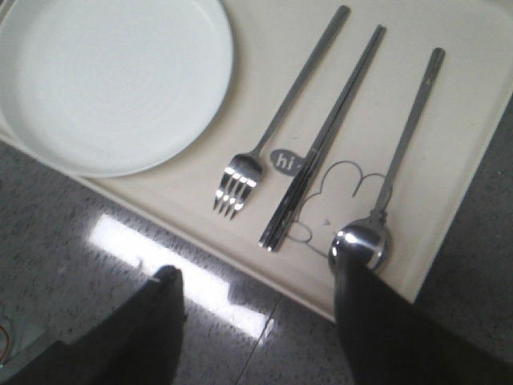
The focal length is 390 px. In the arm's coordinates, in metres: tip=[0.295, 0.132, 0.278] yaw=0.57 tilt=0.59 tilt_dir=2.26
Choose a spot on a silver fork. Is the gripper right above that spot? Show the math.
Silver fork: pixel (243, 172)
Where the gripper would land: (282, 280)
Gap right in the image ≈ -0.024 m
Gap up in the image ≈ 0.074 m
Image right, in the arm's axes = (cos(yaw), sin(yaw)) = (cos(0.57), sin(0.57)) = (0.842, 0.540)
Image up, in the arm's axes = (-sin(yaw), cos(yaw)) = (-0.540, 0.842)
Move = gap right * image right + gap up * image up = -0.024 * (0.842, 0.540) + 0.074 * (-0.540, 0.842) = (-0.060, 0.049) m
Target = tip + move = (0.295, 0.132) + (-0.060, 0.049) = (0.235, 0.181) m
Length of the move = sqrt((-0.060)^2 + 0.049^2) = 0.077 m
Lined up (within 0.02 m)? 0.077 >= 0.02, so no
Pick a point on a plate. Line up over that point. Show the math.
Plate: pixel (113, 84)
Where the gripper would land: (282, 280)
Gap right in the image ≈ -0.125 m
Gap up in the image ≈ 0.150 m
Image right, in the arm's axes = (cos(yaw), sin(yaw)) = (cos(0.57), sin(0.57)) = (0.842, 0.540)
Image up, in the arm's axes = (-sin(yaw), cos(yaw)) = (-0.540, 0.842)
Move = gap right * image right + gap up * image up = -0.125 * (0.842, 0.540) + 0.150 * (-0.540, 0.842) = (-0.186, 0.059) m
Target = tip + move = (0.295, 0.132) + (-0.186, 0.059) = (0.109, 0.191) m
Length of the move = sqrt((-0.186)^2 + 0.059^2) = 0.195 m
Lined up already (within 0.02 m)? 0.195 >= 0.02, so no
